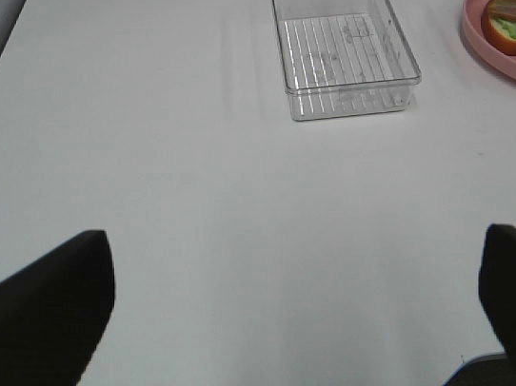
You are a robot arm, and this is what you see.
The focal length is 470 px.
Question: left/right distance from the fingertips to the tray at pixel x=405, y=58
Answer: right by 4.7 inches

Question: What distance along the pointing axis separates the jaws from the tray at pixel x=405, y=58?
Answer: 15.3 inches

